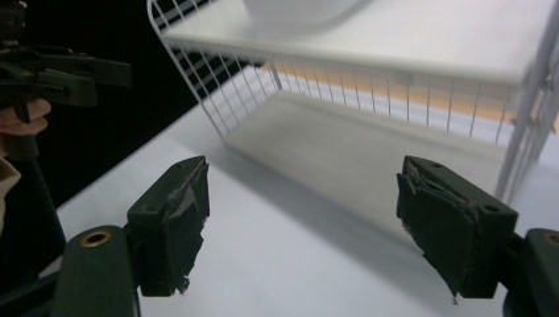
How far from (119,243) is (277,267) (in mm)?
277

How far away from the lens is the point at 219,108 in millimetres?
571

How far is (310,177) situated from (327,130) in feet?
0.29

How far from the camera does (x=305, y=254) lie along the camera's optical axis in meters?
0.32

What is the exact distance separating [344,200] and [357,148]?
0.269 ft

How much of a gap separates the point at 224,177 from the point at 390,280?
0.27m

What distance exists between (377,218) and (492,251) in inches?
9.74

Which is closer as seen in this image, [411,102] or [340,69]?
[340,69]

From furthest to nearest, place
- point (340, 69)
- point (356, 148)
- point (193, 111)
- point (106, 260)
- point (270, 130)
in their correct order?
point (193, 111), point (270, 130), point (356, 148), point (340, 69), point (106, 260)

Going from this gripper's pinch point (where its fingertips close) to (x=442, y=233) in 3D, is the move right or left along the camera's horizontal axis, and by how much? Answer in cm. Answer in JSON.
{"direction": "right", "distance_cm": 3.4}

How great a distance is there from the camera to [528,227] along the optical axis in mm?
266

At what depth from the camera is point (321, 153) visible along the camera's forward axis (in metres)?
0.39

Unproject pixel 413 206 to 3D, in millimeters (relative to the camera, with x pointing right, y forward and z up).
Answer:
(42, 88, -15)

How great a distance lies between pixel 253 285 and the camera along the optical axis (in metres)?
0.31

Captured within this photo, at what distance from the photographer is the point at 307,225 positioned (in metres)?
0.34

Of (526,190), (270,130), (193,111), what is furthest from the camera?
(193,111)

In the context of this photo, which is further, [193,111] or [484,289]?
[193,111]

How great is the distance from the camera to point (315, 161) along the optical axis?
38.5 centimetres

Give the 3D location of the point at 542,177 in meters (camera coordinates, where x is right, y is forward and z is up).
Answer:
(0.272, 0.294, -0.020)

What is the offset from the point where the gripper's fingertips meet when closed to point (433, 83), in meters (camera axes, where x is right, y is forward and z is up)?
(0.079, 0.051, 0.049)

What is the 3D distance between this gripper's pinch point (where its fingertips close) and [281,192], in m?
0.28

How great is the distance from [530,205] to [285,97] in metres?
0.37

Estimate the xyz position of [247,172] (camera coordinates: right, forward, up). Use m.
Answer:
(-0.048, 0.435, -0.021)

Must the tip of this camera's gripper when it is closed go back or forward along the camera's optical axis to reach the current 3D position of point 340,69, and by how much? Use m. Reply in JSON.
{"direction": "forward", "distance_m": 0.093}

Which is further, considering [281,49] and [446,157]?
[446,157]

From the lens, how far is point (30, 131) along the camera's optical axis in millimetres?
309

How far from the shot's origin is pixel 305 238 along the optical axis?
0.33 m
